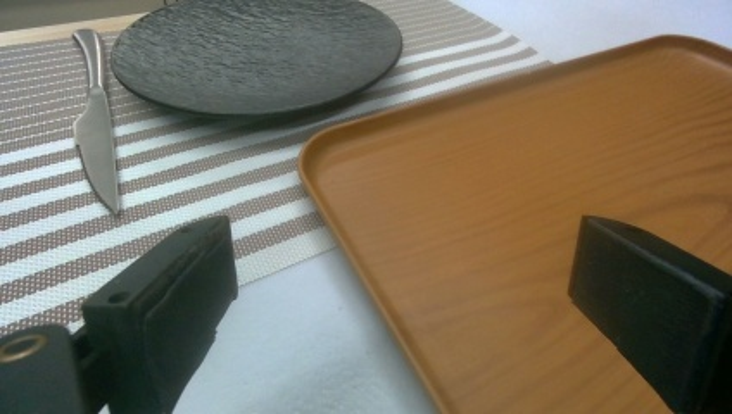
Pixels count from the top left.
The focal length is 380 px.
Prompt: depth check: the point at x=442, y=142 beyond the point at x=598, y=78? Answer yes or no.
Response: No.

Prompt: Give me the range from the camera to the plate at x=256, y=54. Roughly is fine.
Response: 29 centimetres.

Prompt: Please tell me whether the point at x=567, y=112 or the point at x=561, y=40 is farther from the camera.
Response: The point at x=561, y=40.

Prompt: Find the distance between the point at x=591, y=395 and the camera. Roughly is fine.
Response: 14 centimetres.

